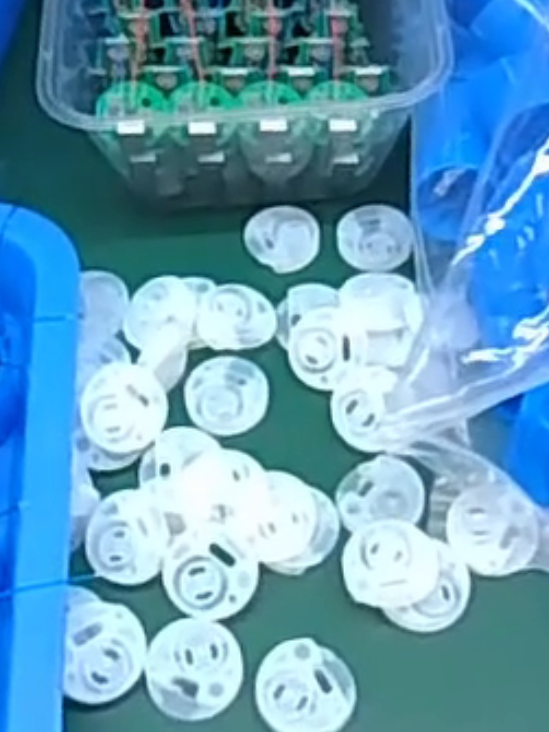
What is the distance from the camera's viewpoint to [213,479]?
379 millimetres

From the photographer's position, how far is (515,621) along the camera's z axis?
14.23 inches

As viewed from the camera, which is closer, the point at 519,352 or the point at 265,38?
the point at 519,352

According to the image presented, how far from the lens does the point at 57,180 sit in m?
0.47

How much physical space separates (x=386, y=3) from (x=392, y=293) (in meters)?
0.14

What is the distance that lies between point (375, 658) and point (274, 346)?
108 millimetres

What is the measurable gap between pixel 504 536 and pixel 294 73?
174 mm

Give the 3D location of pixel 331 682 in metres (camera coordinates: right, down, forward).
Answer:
(0.015, 0.084, 0.353)

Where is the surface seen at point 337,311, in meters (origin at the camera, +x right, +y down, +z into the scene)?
(0.021, -0.018, 0.414)

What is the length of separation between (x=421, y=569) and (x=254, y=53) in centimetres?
18.8

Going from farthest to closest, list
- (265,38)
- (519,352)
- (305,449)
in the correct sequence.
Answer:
(265,38) → (305,449) → (519,352)

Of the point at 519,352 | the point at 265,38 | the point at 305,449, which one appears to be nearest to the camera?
the point at 519,352

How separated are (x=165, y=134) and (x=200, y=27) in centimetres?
4.6

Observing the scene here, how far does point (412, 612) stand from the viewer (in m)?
0.36

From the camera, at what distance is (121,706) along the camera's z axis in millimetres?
354

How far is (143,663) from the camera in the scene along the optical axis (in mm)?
358

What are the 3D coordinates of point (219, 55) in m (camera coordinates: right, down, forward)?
(-0.019, -0.109, 0.439)

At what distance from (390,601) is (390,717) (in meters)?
0.03

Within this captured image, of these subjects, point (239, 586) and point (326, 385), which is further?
point (326, 385)

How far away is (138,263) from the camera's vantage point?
1.570 ft

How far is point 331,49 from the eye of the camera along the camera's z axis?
17.29 inches

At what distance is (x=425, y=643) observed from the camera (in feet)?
1.18
